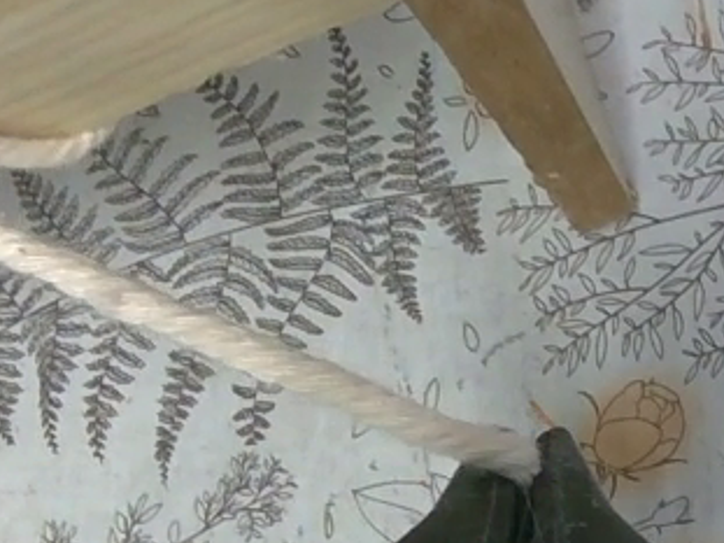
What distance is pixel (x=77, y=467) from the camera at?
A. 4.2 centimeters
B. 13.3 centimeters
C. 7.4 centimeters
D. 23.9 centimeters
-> D
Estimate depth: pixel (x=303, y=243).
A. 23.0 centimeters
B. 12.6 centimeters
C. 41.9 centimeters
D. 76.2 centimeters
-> A
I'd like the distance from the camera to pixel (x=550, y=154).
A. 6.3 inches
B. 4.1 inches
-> A
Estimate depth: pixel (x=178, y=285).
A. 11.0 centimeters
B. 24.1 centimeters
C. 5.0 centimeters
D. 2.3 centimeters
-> B
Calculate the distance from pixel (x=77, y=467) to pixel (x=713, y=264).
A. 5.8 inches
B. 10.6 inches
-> A
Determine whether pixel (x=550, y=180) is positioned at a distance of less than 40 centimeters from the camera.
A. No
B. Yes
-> B
